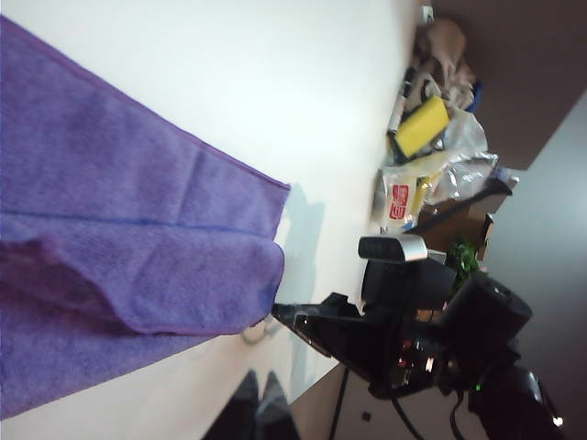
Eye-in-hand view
Work out how far point (279, 49) is from the camera's viewpoint. Answer in inches. Round it. Say it as you would aloud.
Answer: thirteen inches
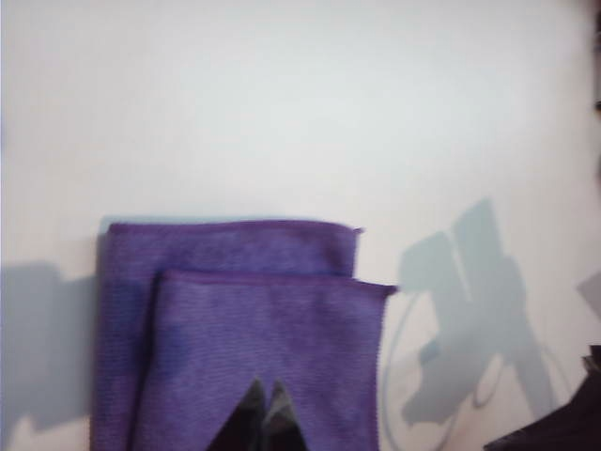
Work out how far point (282, 218) is from the camera's viewpoint. Answer in inches. Round it. Say it as you would aloud.
Answer: nine inches
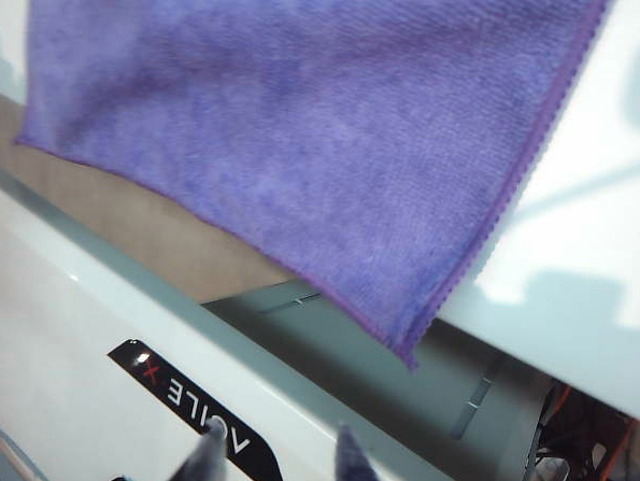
Work out how far point (136, 46) is from the camera's viewpoint. Answer in inches. Round it. Say it as you would aloud.
Answer: nine inches
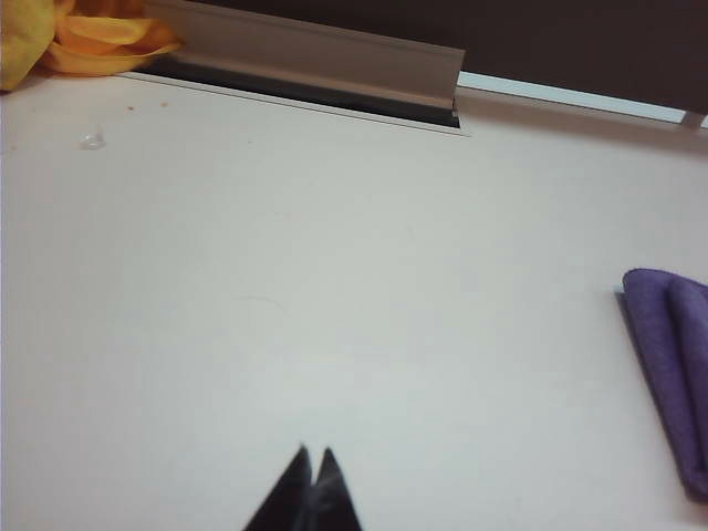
Work out how far point (524, 232) is from the camera's viewpoint. Answer in inches. Round it. Say it as you would aloud.
Answer: fifteen inches
